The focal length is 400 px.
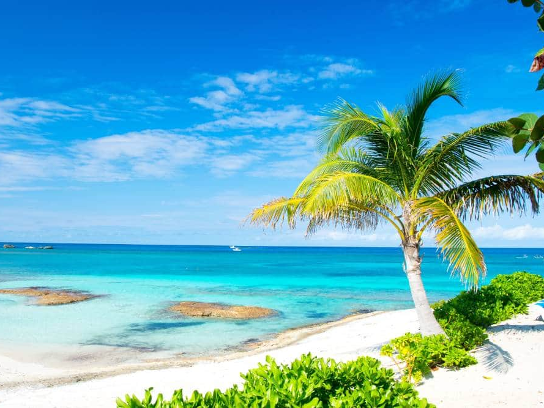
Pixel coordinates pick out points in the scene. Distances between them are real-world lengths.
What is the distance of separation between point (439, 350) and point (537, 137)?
5.98m

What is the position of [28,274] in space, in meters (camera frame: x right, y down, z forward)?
(-21.57, 6.29, 34.84)

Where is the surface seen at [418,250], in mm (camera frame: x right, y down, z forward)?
(2745, 870, 7566)

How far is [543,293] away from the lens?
42.2ft

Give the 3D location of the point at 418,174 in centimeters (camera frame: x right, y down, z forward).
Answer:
(276, -57, 765)

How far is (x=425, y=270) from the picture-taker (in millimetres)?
48197

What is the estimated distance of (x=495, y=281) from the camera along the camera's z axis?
13768mm

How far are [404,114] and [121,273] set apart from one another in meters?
38.6

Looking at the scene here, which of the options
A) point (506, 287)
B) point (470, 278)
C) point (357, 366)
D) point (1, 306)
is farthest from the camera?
point (1, 306)

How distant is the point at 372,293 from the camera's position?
2580 cm

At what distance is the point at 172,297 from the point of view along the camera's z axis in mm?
22909

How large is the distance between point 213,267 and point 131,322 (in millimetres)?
36235

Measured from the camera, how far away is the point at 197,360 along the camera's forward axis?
35.0 ft

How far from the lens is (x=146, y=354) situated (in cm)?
1138

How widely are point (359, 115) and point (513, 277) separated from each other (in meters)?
10.2

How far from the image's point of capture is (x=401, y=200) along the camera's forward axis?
7.79m

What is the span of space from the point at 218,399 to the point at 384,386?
5.68 feet

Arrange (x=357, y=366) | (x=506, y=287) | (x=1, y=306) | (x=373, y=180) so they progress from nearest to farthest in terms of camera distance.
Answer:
(x=357, y=366), (x=373, y=180), (x=506, y=287), (x=1, y=306)

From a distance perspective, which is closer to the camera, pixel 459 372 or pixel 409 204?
pixel 459 372

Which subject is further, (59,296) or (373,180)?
(59,296)

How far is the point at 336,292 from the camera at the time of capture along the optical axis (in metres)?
26.5

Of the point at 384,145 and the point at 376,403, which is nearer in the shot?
the point at 376,403

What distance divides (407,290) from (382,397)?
26.5 m
